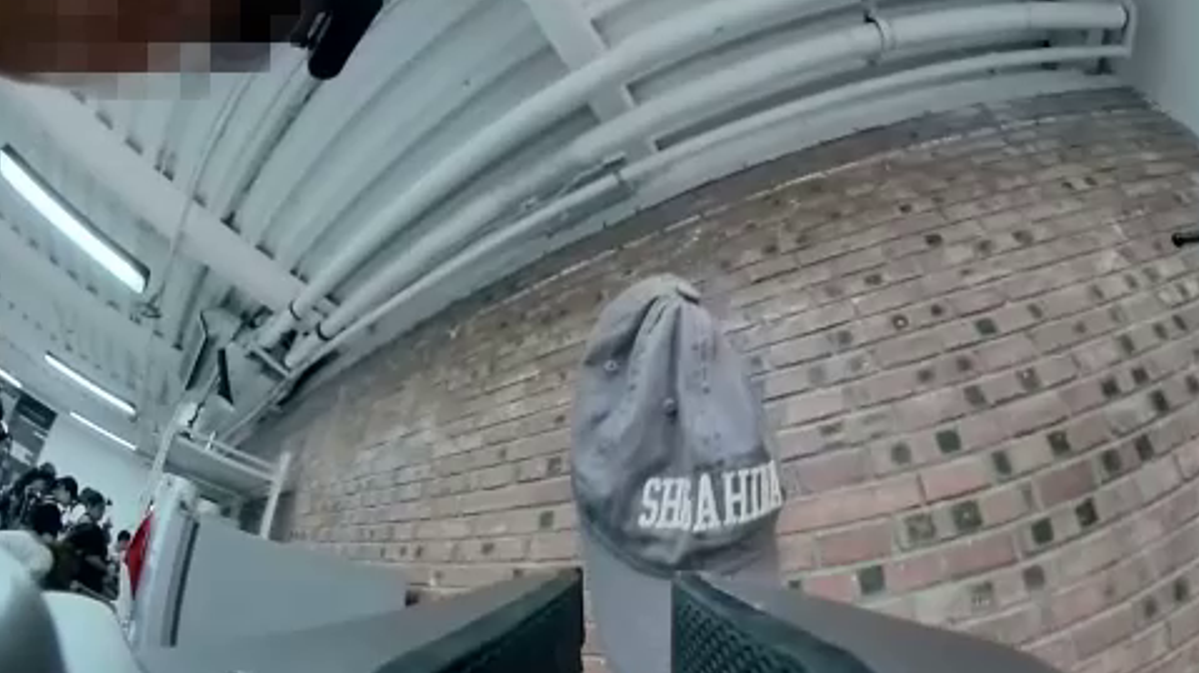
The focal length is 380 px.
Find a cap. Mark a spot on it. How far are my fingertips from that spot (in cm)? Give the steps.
Where the fingertips would meet: at (589, 556), depth: about 10.7 cm
Cap: at (674, 471), depth: about 19.1 cm
Forward = object depth - fingertip depth = 19.1 - 10.7 = 8.4 cm
Right of the fingertips: about 3.9 cm
Down from the fingertips: about -0.5 cm
Distance = sqrt(forward^2 + right^2 + down^2) = sqrt(8.4^2 + 3.9^2 + (-0.5)^2) = 9.3 cm
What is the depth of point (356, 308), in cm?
141.8
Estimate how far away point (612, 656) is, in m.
0.19
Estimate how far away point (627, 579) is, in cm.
20.0
